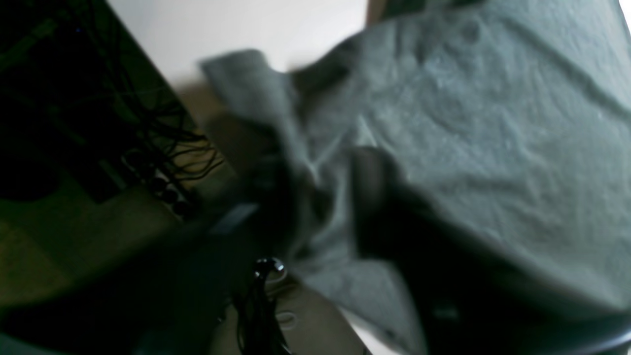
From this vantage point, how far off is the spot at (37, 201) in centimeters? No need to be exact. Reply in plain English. From where the picture was taken, the spot at (37, 201) is about 67 cm away.
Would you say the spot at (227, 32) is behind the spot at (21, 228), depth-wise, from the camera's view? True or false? False.
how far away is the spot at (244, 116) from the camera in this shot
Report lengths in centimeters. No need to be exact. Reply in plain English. In camera coordinates, the spot at (244, 116) has a depth of 12 cm.
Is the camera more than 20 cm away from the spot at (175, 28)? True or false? False.
